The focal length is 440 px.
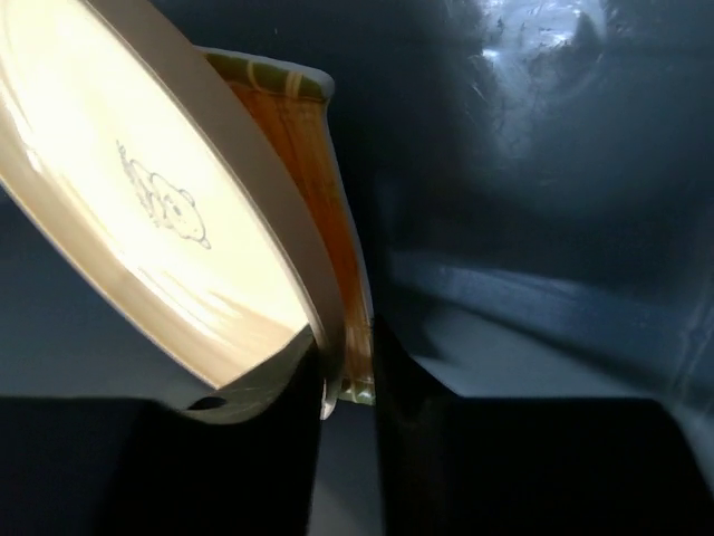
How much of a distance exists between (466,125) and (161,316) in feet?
0.560

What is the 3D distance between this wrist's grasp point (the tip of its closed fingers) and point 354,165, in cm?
5.4

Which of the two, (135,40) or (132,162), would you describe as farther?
(132,162)

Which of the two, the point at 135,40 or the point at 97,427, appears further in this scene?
the point at 135,40

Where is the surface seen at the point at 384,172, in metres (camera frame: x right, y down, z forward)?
(0.006, -0.031, 0.148)

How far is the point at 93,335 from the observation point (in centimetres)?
28.6

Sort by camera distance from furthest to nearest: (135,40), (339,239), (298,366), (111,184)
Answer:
(111,184) > (339,239) > (298,366) > (135,40)

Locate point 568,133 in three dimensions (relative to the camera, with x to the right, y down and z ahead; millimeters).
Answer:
(49, -32, 105)

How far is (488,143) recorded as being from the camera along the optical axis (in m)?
0.119

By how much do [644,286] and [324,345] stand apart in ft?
0.288

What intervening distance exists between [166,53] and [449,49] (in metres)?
0.067

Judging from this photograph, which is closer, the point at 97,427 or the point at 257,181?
the point at 97,427

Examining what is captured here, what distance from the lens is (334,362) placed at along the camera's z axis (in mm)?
124

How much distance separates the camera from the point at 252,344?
18.7 centimetres

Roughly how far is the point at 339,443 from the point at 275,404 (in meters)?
0.132

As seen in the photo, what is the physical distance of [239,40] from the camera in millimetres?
151

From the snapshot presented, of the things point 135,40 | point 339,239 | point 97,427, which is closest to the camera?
point 97,427

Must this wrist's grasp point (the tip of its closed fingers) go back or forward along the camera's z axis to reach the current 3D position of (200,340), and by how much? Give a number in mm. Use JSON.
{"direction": "forward", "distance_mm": 58}

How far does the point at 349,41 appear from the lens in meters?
0.127

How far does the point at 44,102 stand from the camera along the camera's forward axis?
16.1 cm

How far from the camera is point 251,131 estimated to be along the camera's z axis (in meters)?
0.094

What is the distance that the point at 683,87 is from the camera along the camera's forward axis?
8.7 centimetres

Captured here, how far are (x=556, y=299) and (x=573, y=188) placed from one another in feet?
0.127

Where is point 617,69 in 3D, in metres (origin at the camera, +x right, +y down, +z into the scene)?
(0.053, -0.041, 0.092)

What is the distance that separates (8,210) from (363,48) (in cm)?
33.1

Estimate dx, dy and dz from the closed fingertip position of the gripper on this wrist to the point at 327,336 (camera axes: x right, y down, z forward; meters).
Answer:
(-0.005, 0.000, -0.032)

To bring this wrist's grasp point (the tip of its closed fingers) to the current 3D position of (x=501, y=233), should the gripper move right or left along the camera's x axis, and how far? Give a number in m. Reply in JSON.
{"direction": "right", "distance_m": 0.047}
